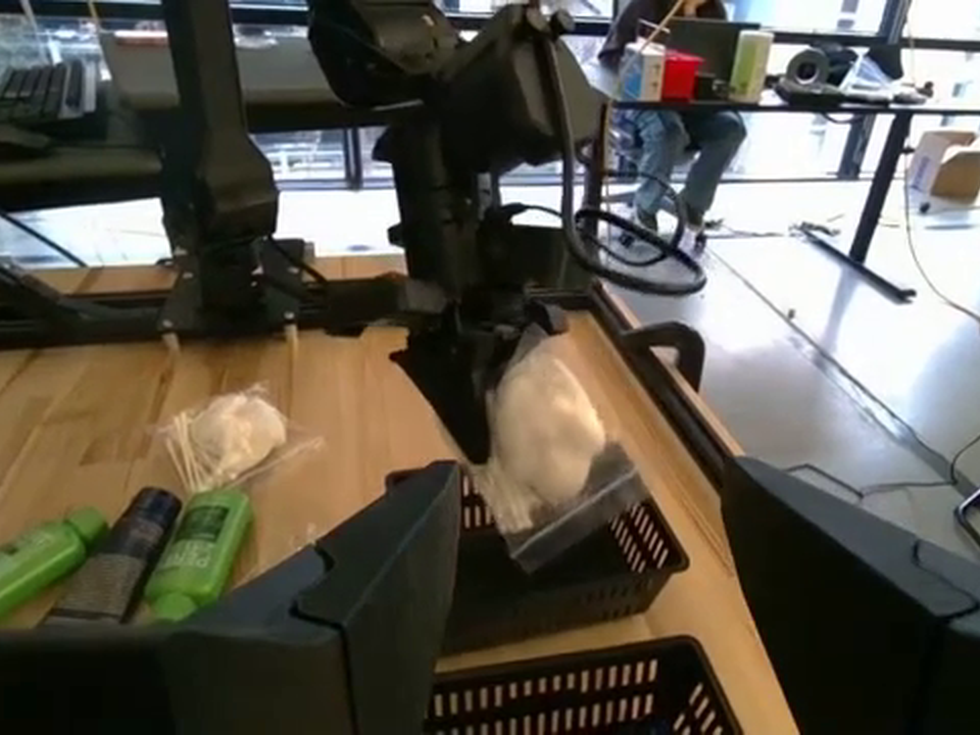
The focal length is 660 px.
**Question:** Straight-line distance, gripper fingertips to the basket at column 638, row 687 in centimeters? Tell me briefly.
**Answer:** 25.0 centimetres, roughly.

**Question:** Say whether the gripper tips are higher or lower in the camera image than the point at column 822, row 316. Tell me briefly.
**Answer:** The gripper tips are lower in the camera image.

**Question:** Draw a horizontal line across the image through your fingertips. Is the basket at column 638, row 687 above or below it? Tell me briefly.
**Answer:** In the image, the basket at column 638, row 687 is below the fingertips.

